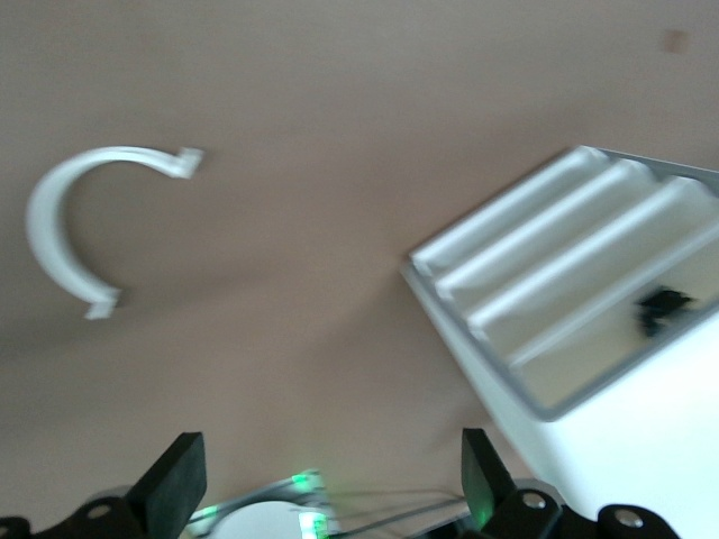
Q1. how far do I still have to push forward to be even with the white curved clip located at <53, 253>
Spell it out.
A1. two hundred forty-seven millimetres

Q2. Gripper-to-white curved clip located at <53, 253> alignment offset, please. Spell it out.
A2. left: two hundred eighty-one millimetres and up: sixty-one millimetres

